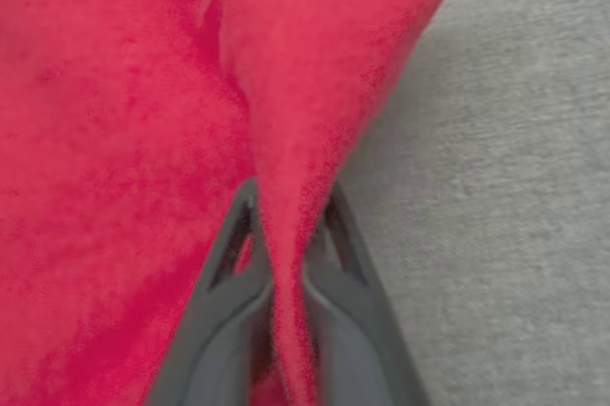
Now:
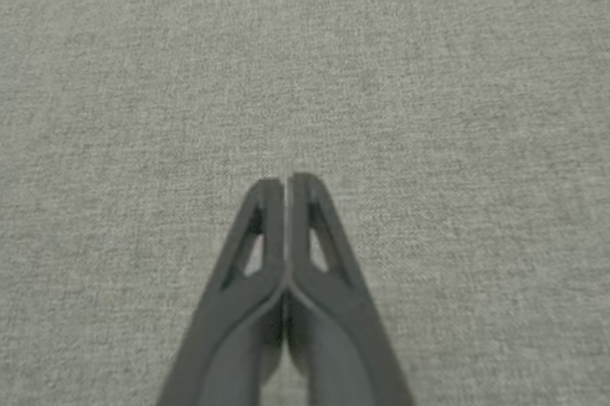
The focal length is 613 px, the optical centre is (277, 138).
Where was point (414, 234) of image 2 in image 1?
[418, 197]
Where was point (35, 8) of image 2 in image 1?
out of view
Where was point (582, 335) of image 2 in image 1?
out of view
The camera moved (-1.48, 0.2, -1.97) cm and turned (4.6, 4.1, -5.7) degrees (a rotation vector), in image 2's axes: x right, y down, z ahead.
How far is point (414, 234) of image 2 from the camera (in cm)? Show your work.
Same point in image 1: (418, 197)
Lens distortion: small
With the camera's turn undone = (418, 197) rotated by (-4.6, -4.1, 5.7) degrees = (365, 258)
Shift in x = 365 - 414 = -49 px
Pixels from centre = 365 - 277 = 88 px
Depth = (focal length × move right - pixels from centre × move ahead) / shift = (613 × (-1.48) - 88 × (-1.97)) / (-49) = (-907.24 - (-173.36)) / (-49) = -733.88 / (-49) = 15.0 cm
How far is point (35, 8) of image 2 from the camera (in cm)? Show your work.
Same point in image 1: out of view, so can't triangulate
Depth ≈ 24.8 cm
